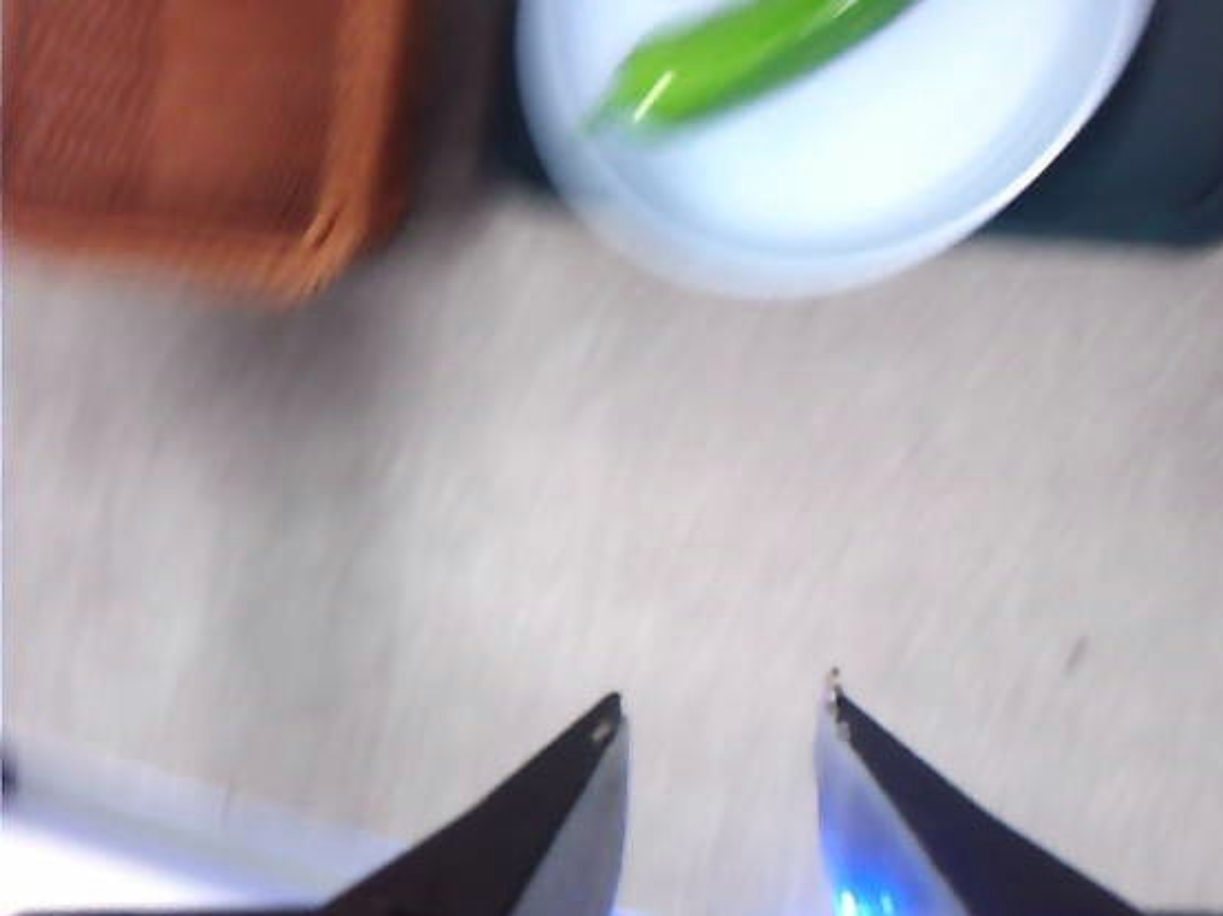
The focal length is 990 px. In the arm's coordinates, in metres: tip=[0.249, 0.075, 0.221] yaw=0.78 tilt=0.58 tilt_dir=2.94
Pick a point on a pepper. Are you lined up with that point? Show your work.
Pepper: at (753, 49)
Spot straight below the gripper: (951, 684)
Offset right in the picture ≈ -0.051 m
Offset up in the picture ≈ 0.198 m
Picture right, in the arm's axes = (cos(yaw), sin(yaw)) = (cos(0.78), sin(0.78)) = (0.711, 0.703)
Picture up, in the arm's axes = (-sin(yaw), cos(yaw)) = (-0.703, 0.711)
Move = offset right × picture right + offset up × picture up = -0.051 × (0.711, 0.703) + 0.198 × (-0.703, 0.711) = (-0.175, 0.105) m
New position = tip + move = (0.249, 0.075) + (-0.175, 0.105) = (0.074, 0.180) m
Length of the move = √((-0.175)² + 0.105²) = 0.204 m
Lined up (within 0.02 m)? 0.204 ≥ 0.02, so no
